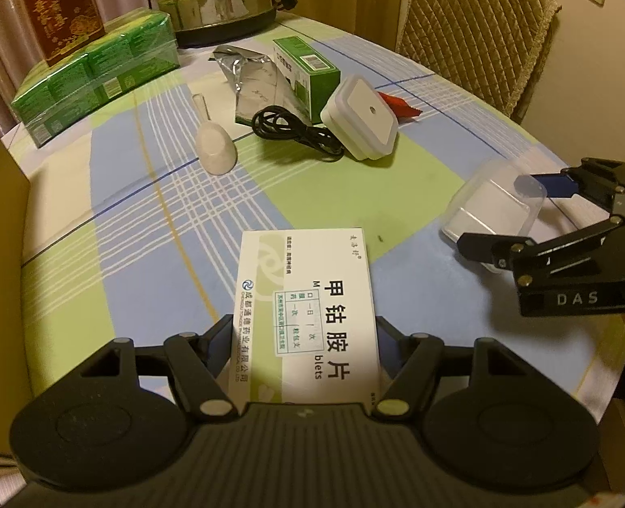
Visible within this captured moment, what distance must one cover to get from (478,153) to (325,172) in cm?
16.1

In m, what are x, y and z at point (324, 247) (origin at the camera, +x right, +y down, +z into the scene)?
(0.007, -0.004, 0.163)

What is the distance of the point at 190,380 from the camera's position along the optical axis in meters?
0.070

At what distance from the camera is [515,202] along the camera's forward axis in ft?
0.588

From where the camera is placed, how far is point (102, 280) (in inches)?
7.50

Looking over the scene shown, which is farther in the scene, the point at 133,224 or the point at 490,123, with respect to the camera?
the point at 490,123

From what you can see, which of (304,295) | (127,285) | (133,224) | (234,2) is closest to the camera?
(304,295)

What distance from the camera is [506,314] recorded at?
17.3 centimetres

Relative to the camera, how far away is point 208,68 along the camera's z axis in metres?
0.365

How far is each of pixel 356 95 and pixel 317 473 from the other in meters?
0.244

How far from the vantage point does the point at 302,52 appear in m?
0.259

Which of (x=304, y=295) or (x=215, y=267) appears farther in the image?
(x=215, y=267)

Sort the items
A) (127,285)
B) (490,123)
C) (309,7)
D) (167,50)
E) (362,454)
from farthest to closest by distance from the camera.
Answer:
(309,7), (167,50), (490,123), (127,285), (362,454)

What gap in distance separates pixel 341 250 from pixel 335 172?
10.4 centimetres

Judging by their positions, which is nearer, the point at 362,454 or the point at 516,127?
the point at 362,454

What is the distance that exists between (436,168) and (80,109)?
47.7 centimetres

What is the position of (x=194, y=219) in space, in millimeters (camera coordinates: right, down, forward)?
(-91, -26, 219)

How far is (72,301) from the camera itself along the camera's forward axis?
18.0 centimetres

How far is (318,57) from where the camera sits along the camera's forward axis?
0.252 meters

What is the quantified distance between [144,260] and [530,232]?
1.024ft

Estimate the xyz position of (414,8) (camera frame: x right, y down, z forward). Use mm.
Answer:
(304, -710, 621)

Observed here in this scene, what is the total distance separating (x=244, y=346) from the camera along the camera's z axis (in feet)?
0.440

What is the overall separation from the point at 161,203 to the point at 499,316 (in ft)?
0.897
